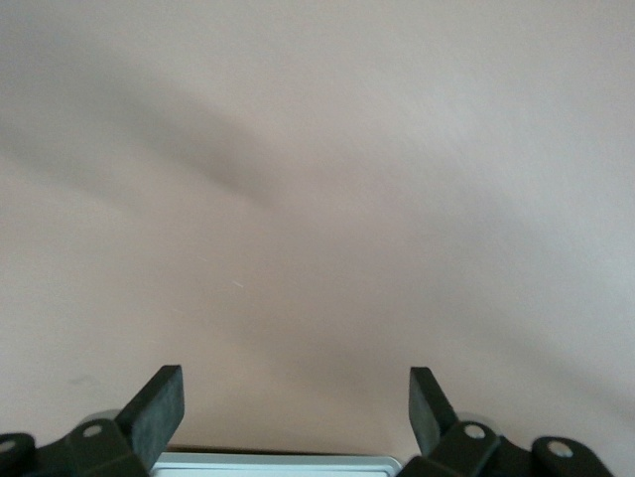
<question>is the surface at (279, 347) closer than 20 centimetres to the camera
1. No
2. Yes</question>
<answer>1</answer>
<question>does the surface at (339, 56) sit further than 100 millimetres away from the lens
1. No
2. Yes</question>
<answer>2</answer>
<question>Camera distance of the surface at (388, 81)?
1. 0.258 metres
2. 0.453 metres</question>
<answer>1</answer>
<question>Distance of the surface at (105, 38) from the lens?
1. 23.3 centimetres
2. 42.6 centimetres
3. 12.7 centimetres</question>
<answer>1</answer>
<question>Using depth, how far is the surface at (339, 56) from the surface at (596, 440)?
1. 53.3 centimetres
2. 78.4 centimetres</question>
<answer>1</answer>
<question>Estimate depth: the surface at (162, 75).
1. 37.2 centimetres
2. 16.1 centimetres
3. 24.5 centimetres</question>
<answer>3</answer>
